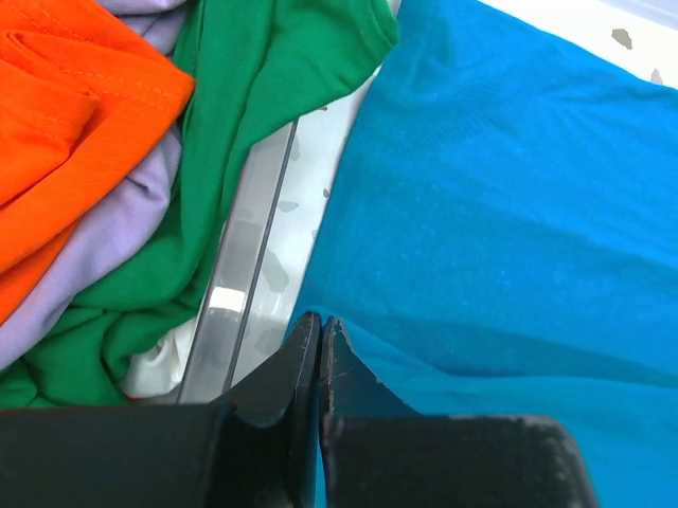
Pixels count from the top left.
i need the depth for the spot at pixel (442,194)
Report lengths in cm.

It's about 24.5 cm away.

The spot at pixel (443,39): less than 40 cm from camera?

Yes

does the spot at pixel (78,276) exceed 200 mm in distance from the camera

No

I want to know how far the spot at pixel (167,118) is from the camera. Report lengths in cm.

16.5 cm.

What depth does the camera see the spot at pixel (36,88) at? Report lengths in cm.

Depth: 14.3 cm.

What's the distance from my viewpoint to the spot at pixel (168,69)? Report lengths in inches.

The spot at pixel (168,69) sits about 6.5 in away.

